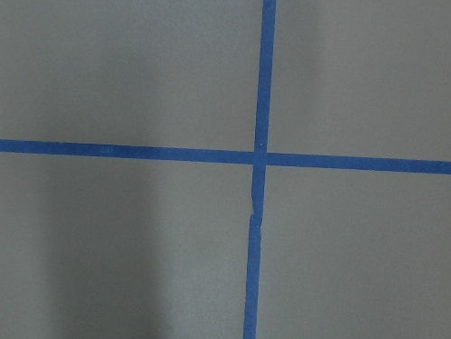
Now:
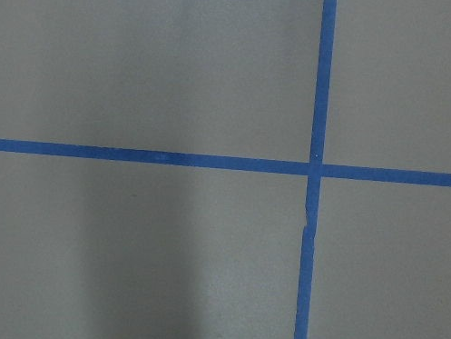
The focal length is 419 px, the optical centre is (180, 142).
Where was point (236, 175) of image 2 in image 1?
[183, 166]
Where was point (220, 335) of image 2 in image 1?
[172, 327]
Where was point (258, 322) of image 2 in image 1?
[208, 311]
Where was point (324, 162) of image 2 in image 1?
[268, 150]
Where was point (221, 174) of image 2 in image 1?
[168, 165]
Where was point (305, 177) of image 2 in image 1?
[250, 166]
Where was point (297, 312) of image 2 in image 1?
[246, 299]
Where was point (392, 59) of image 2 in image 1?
[331, 48]
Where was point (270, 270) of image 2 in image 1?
[219, 259]
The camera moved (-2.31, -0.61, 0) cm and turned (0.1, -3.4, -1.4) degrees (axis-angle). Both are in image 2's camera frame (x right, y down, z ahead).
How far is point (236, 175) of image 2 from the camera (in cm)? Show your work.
In image 1: (183, 166)
Lens distortion: small
With the camera's turn undone = (183, 166) rotated by (-0.1, 3.4, 1.4) degrees = (207, 167)
Disparity in x = 207 − 236 = -29 px
Pixels from centre = 207 − 180 = 27 px
Depth = (focal length × move right − pixels from centre × move ahead) / disparity = (419 × (-2.31) − 27 × 0) / (-29) = (-967.89 − 0) / (-29) = -967.89 / (-29) = 33.4 cm
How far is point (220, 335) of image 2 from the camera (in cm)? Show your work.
In image 1: (172, 327)
Lens distortion: small
With the camera's turn undone = (172, 327) rotated by (-0.1, 3.4, 1.4) degrees = (192, 328)
Disparity in x = 192 − 220 = -28 px
Pixels from centre = 192 − 180 = 12 px
Depth = (focal length × move right − pixels from centre × move ahead) / disparity = (419 × (-2.31) − 12 × 0) / (-28) = (-967.89 − 0) / (-28) = -967.89 / (-28) = 34.6 cm
